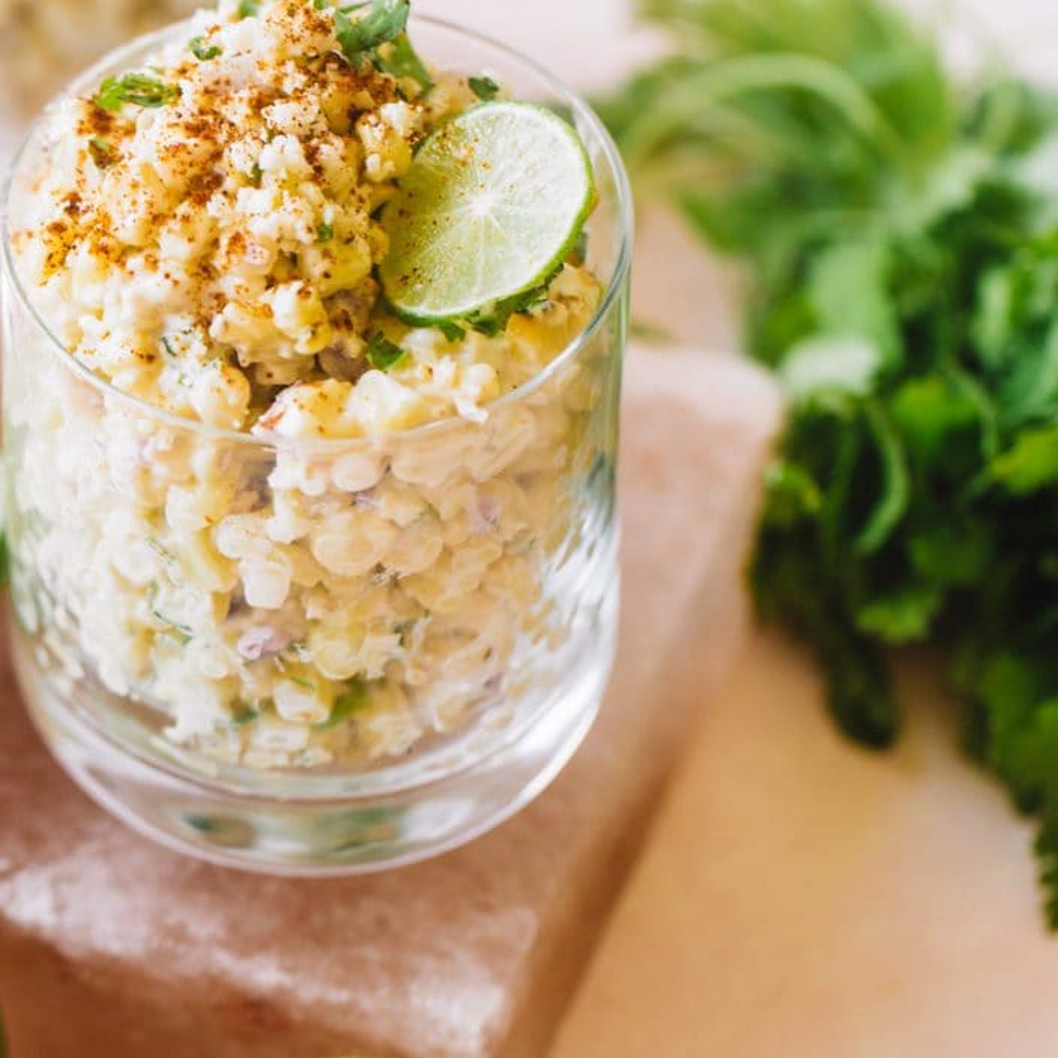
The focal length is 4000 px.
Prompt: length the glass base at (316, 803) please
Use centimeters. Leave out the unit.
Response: 6.3

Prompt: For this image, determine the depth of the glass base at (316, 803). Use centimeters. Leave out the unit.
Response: 51.4

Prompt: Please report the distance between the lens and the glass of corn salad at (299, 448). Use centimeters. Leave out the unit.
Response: 46.6

